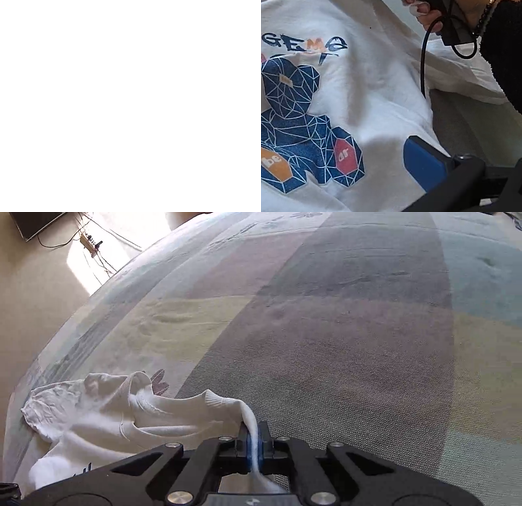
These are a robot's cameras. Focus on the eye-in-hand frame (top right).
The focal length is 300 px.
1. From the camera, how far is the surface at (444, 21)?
377 millimetres.
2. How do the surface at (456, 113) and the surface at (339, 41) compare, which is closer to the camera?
The surface at (339, 41).
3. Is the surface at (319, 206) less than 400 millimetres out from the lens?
Yep.
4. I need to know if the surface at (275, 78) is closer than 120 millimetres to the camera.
Nope.
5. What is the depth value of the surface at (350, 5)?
373 millimetres.
